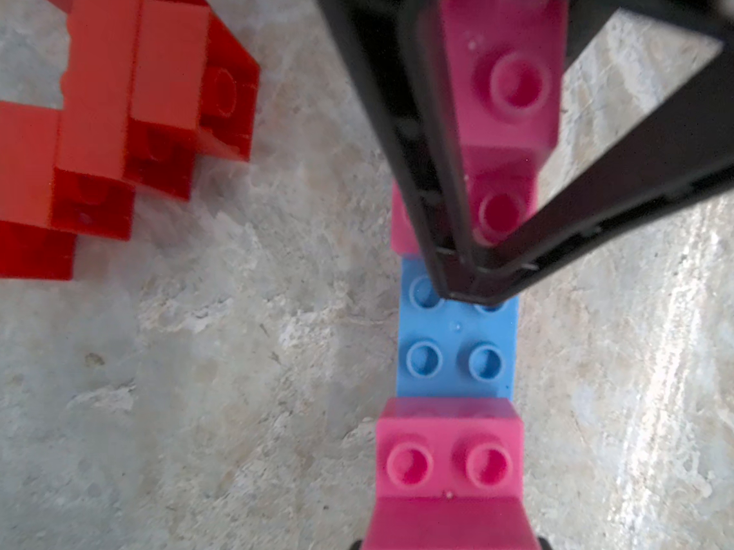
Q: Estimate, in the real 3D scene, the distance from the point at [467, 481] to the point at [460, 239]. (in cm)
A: Somewhere around 4.7 cm.
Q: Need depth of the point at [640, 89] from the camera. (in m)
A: It's roughly 0.137 m from the lens.
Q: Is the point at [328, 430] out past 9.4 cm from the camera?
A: yes
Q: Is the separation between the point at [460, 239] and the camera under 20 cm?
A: yes
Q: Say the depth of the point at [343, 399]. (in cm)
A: 15.6 cm or so.
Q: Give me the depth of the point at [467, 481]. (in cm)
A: Maybe 8.4 cm.
